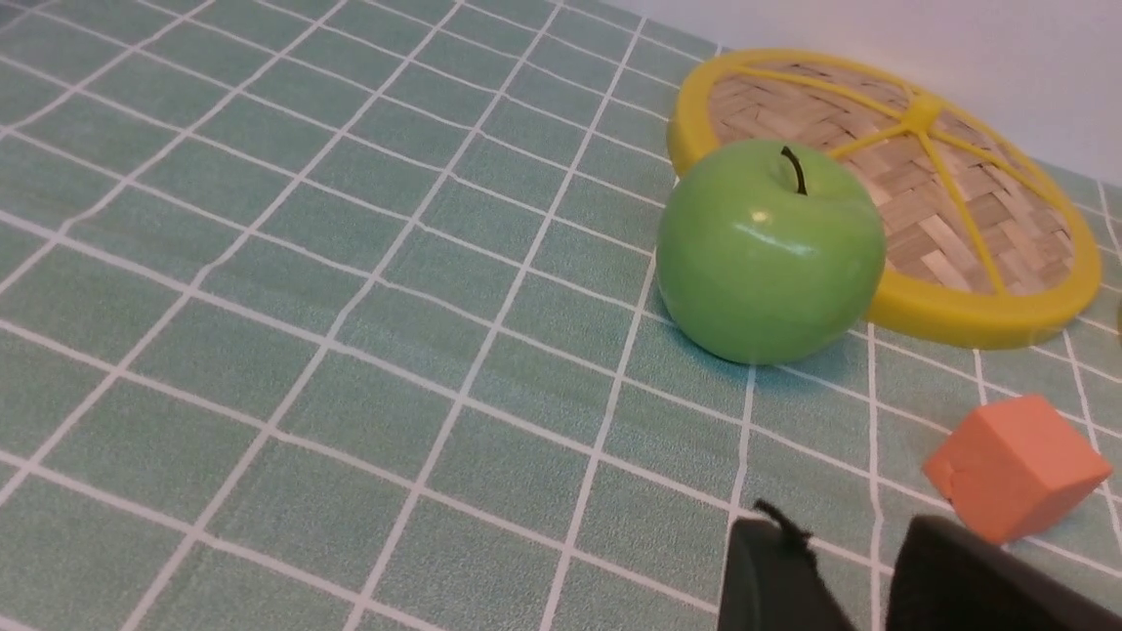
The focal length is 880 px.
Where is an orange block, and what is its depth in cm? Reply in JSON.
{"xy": [1016, 467], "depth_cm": 28.7}
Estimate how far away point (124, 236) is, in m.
0.297
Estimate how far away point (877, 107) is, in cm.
43.3
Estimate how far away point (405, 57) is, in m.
0.427
